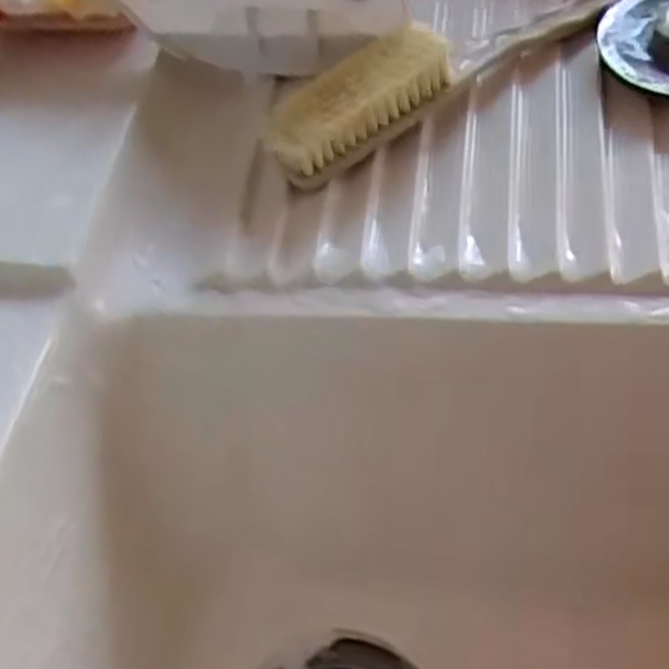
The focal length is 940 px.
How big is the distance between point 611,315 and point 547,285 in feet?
0.09

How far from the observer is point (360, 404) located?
451mm

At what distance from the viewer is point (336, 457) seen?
1.550 ft

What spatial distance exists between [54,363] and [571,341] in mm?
212

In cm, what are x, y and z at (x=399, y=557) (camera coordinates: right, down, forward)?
(3.4, 11.6, 49.5)

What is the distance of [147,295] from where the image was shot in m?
0.41

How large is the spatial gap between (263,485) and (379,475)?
0.06 m

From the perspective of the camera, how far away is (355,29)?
451mm

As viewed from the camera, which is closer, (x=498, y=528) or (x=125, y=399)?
(x=125, y=399)

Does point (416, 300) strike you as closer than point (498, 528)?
Yes

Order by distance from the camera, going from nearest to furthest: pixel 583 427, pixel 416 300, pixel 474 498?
1. pixel 416 300
2. pixel 583 427
3. pixel 474 498

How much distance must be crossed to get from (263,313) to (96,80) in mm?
170

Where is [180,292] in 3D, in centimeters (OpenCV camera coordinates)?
(-6.8, -1.9, 41.6)

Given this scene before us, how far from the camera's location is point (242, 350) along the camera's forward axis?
1.403ft

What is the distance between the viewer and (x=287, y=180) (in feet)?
1.39

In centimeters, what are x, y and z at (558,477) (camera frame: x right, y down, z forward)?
(10.7, 6.9, 45.3)

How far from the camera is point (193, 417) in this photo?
445 mm

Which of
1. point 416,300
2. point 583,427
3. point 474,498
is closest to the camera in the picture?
point 416,300

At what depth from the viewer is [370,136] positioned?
42.5 centimetres

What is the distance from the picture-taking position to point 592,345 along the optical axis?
39.1cm

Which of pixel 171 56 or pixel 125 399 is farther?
pixel 171 56

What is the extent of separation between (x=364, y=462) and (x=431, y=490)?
0.121 ft

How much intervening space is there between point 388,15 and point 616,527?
26.8 centimetres
